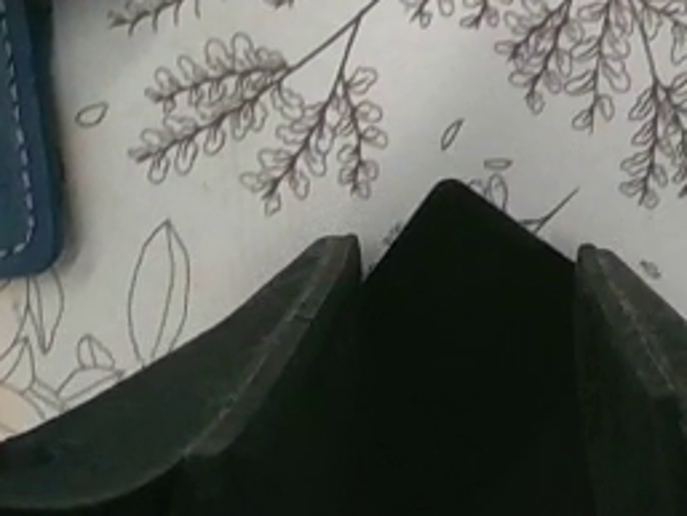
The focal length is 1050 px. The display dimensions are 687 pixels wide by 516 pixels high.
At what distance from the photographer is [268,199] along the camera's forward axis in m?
0.153

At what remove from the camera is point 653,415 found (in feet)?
0.281

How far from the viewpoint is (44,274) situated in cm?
15.6

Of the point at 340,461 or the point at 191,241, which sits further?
the point at 191,241

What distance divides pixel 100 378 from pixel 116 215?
2.4 cm

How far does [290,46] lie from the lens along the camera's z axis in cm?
14.8

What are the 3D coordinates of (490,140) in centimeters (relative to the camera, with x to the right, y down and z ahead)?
(2.1, -1.7, 14.9)

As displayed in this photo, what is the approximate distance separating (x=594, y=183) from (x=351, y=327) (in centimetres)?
4.1

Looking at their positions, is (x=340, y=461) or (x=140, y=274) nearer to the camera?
(x=340, y=461)

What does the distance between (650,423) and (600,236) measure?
0.223 ft

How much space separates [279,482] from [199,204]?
0.219 ft

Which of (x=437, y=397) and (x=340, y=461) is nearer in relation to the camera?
(x=340, y=461)

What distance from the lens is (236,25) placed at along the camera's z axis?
5.83 inches

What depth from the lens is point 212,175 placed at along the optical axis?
0.152 meters

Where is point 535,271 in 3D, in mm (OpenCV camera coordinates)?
(28, 2, 150)

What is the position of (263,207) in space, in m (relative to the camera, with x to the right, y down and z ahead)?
(-0.011, -0.008, 0.153)

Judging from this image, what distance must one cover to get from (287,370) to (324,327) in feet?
0.064

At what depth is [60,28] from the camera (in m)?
0.150

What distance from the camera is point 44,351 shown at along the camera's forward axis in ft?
0.521

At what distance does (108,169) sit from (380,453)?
0.056 metres

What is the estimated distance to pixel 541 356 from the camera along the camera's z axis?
0.152 m
